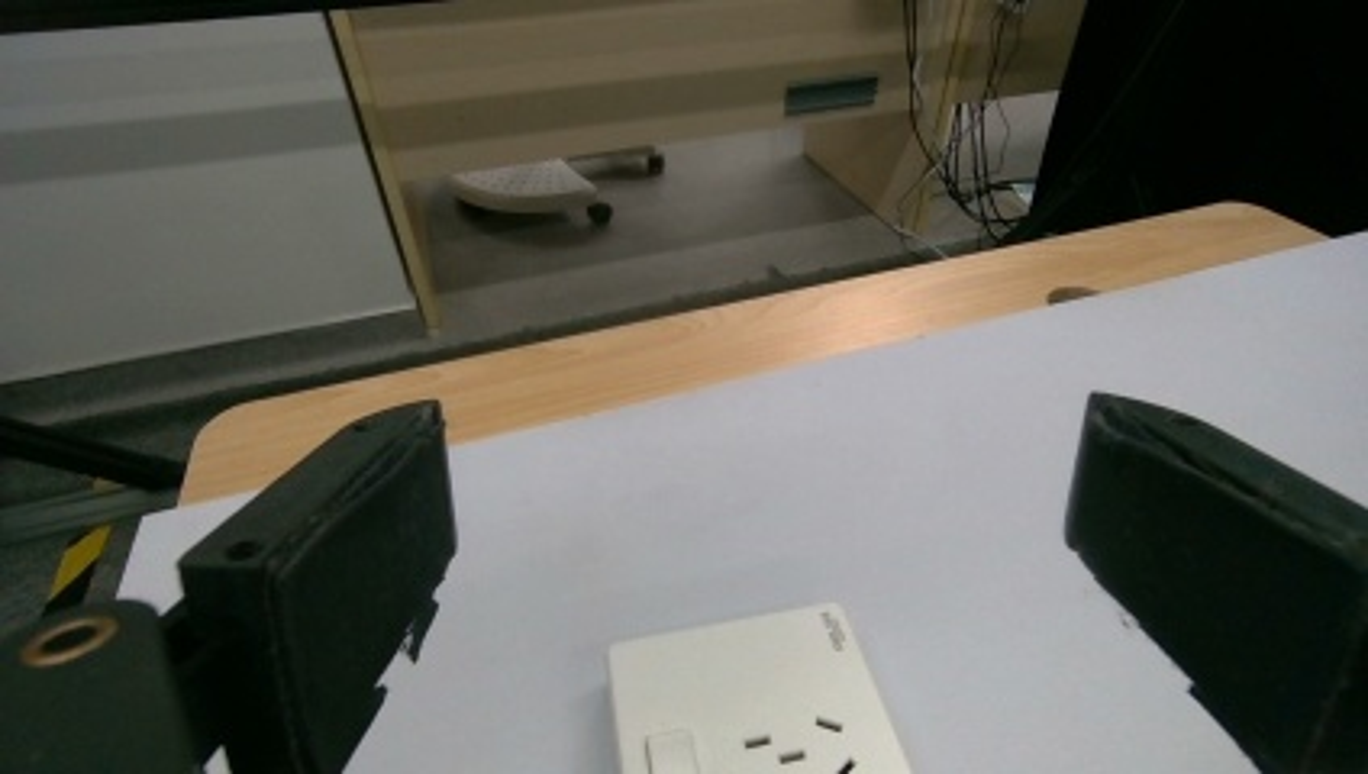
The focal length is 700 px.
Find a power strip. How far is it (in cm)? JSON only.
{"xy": [743, 694], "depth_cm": 22.6}
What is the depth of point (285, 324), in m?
1.381
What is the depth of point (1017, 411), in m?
0.364
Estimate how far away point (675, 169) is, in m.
2.091
